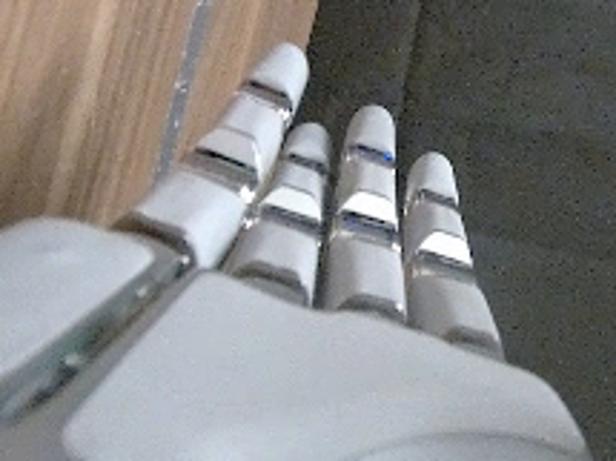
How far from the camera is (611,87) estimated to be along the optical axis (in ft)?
1.74

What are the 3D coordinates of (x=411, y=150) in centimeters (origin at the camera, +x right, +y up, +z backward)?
(9.5, 6.7, -56.5)

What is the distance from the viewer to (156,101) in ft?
0.93

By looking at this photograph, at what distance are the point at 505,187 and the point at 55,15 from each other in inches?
17.31

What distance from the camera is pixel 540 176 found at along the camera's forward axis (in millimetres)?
552

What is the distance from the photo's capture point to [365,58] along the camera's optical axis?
21.96 inches

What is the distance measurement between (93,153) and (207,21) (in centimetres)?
9.7

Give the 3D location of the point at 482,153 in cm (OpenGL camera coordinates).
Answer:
(16.0, 6.5, -55.7)

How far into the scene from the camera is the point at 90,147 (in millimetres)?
243

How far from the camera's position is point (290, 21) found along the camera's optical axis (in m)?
0.47

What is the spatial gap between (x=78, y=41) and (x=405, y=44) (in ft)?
1.26

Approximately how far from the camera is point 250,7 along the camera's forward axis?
0.37 m

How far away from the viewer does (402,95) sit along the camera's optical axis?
55.8 cm

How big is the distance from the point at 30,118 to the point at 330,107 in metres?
0.39

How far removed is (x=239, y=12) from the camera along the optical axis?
35.3cm

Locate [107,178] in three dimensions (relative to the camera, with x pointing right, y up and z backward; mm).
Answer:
(-71, 19, -263)
